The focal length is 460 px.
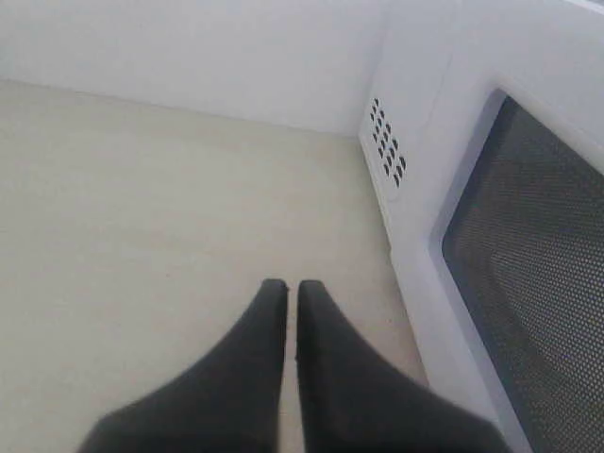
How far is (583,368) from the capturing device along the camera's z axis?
20.1cm

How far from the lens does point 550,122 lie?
225mm

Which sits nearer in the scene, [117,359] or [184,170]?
[117,359]

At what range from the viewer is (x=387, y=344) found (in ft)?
1.177

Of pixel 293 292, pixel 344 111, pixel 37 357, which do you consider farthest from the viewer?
pixel 344 111

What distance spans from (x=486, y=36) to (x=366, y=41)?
29.9 centimetres

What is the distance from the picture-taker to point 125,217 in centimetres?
43.2

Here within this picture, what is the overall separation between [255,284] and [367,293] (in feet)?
0.320

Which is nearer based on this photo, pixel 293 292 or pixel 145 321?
pixel 293 292

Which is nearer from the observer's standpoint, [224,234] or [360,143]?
[224,234]

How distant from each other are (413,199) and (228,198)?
0.635ft

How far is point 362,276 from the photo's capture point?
1.378ft

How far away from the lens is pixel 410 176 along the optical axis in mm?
418

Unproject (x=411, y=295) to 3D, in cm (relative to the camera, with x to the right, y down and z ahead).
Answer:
(9.0, 7.4, 38.0)

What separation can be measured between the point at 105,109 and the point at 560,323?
22.64 inches

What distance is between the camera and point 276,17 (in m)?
0.566

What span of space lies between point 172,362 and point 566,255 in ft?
0.802

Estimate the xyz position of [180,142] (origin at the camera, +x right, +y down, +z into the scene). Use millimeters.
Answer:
(-148, -78, 575)

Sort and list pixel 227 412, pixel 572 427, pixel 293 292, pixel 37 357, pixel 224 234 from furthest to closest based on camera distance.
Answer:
pixel 224 234 → pixel 37 357 → pixel 572 427 → pixel 293 292 → pixel 227 412

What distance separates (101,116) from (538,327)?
0.546 metres

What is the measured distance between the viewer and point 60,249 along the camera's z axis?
1.261ft

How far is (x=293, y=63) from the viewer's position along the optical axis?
60.0cm

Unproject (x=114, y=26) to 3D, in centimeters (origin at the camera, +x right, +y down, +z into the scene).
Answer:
(-22.8, -21.9, 57.5)
